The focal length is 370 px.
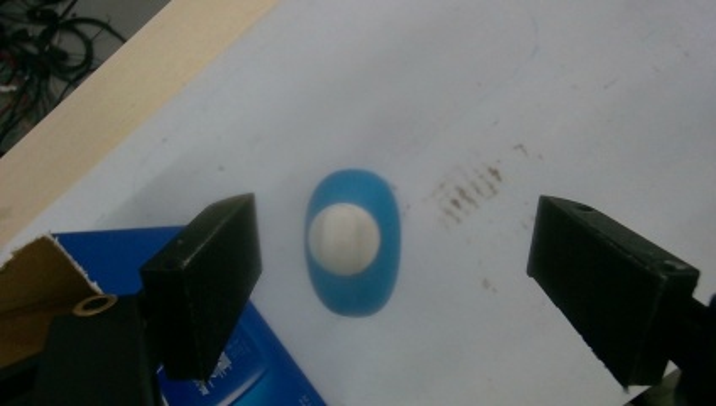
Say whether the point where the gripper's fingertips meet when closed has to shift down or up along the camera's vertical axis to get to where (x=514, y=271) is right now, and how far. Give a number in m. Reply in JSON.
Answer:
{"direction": "down", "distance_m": 0.055}

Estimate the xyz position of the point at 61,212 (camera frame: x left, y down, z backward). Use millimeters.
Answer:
(321, 10, -393)

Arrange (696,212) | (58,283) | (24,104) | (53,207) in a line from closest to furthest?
(58,283), (696,212), (53,207), (24,104)

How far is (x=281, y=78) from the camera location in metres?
0.364

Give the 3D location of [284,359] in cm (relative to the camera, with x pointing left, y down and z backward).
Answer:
(7.1, 15.0, -35.3)

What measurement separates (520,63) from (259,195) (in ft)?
0.914

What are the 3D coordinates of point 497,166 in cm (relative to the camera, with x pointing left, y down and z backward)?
(-12.9, -3.4, -33.9)

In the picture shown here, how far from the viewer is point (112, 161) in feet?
1.262

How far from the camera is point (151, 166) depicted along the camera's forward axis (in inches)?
14.95

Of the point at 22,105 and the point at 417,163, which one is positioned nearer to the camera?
the point at 417,163

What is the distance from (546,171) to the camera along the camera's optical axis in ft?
1.097

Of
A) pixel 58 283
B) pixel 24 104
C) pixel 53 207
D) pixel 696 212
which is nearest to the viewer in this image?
pixel 58 283

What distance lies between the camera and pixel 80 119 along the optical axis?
0.411 m

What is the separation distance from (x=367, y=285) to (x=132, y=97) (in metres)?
0.372

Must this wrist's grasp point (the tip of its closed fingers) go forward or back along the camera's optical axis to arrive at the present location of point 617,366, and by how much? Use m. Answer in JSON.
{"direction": "back", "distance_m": 0.041}

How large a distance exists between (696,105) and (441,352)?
1.036ft

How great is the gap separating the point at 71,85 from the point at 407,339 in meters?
1.334

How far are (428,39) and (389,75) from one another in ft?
0.161

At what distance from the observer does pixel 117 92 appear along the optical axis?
406mm

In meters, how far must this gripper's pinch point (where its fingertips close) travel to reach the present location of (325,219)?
0.055

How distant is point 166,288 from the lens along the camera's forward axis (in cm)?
6.8

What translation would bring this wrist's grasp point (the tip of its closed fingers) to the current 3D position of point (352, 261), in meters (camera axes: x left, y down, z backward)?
(0.012, 0.018, -0.050)

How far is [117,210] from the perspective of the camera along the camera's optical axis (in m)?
0.384

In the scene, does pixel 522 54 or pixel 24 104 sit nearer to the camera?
pixel 522 54

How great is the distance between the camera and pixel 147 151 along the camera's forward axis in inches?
14.97

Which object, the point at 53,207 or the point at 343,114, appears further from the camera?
the point at 53,207

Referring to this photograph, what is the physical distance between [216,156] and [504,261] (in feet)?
0.977
